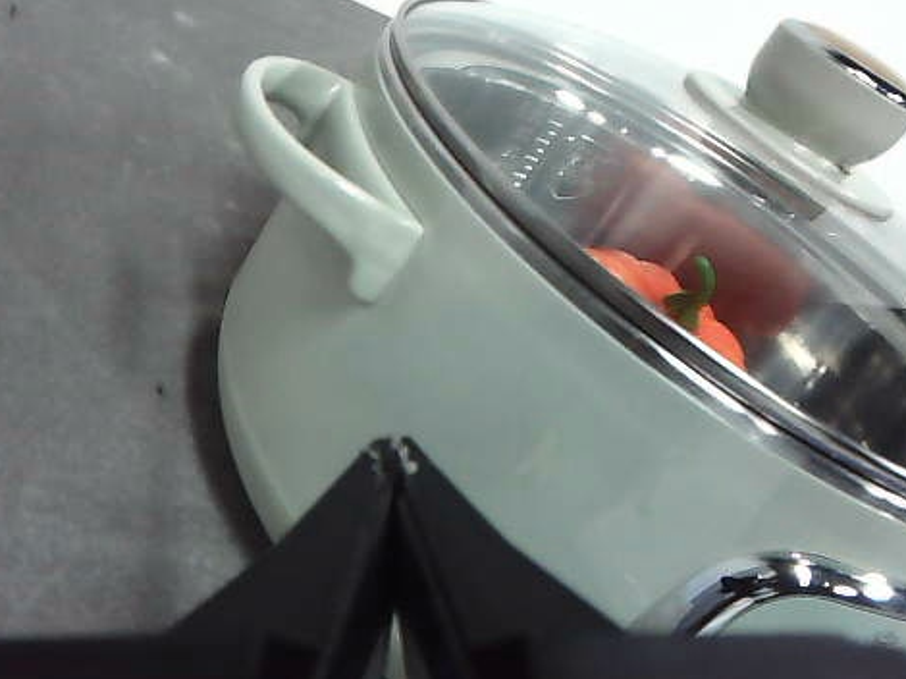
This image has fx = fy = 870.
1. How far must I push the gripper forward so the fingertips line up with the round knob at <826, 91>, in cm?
About 11.9 centimetres.
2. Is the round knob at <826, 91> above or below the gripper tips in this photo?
Above.
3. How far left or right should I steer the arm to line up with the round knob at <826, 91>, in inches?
Right: 4.5 inches.
